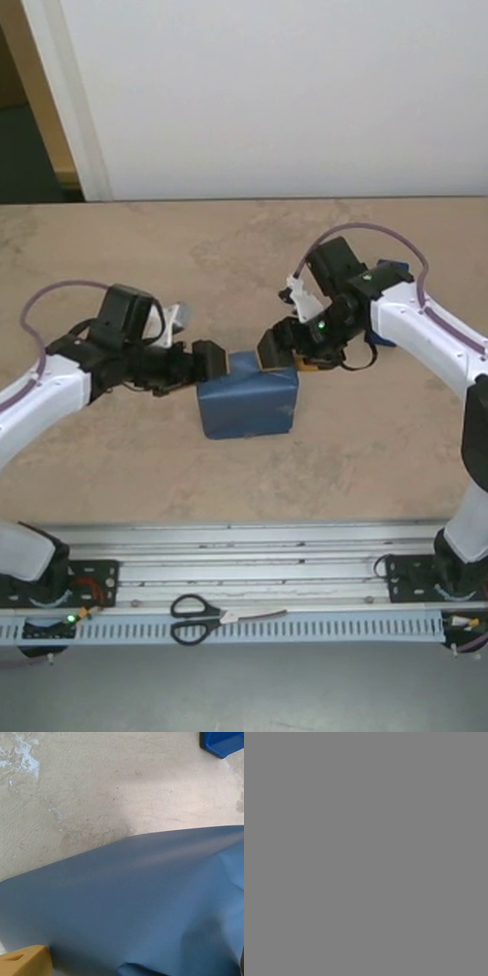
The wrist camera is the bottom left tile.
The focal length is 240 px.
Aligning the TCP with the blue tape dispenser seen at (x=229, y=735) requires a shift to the right.
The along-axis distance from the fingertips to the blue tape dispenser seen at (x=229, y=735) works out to 29.2 cm.
